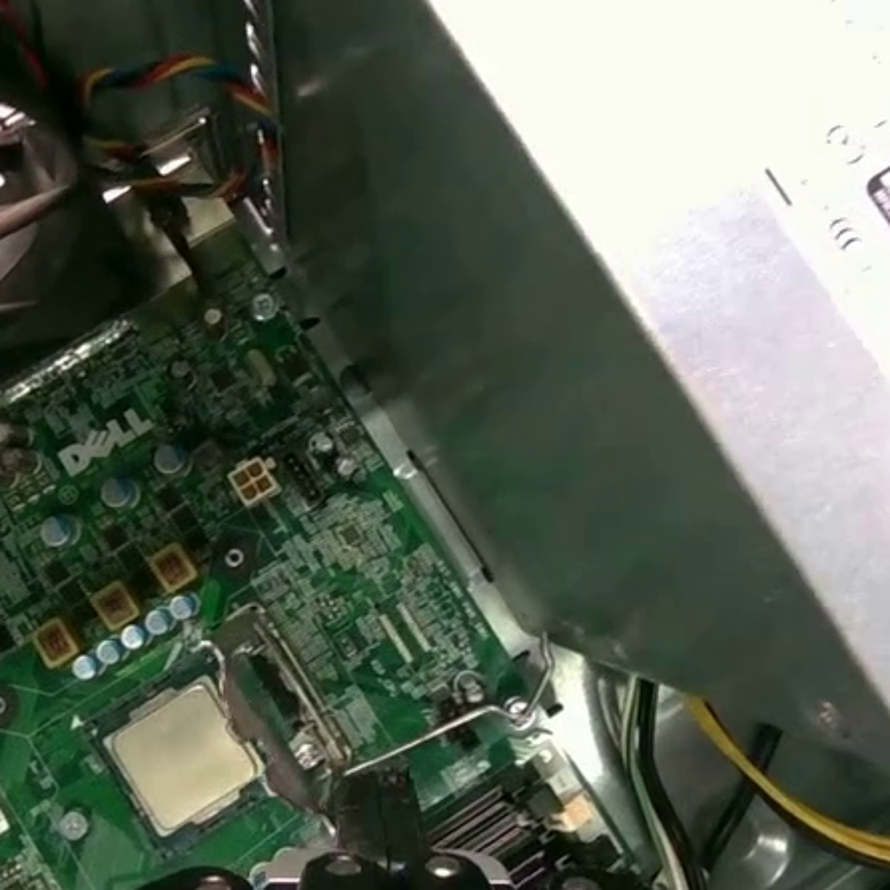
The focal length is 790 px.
Operator: In a Ken Burns effect going from the cpu at (178,757) to the grey power supply at (649,400), does the view drift right or left?
1. right
2. left
Robot: 1. right
Operator: If a sheet were pulled sideways across the picture so it covered the grey power supply at (649,400) before the cpu at (178,757), which side would it come from, right or left?
1. left
2. right
Robot: 2. right
Operator: If a sensor reports each object's distance from the lens in meters, which reading would be lower, the grey power supply at (649,400) or the thin metal socket lever at (434,731)?
1. the grey power supply
2. the thin metal socket lever
Robot: 1. the grey power supply
Operator: Should the photographer's focus distance for the grey power supply at (649,400) be set nearer or farther compared with that for the cpu at (178,757)?
1. farther
2. nearer
Robot: 2. nearer
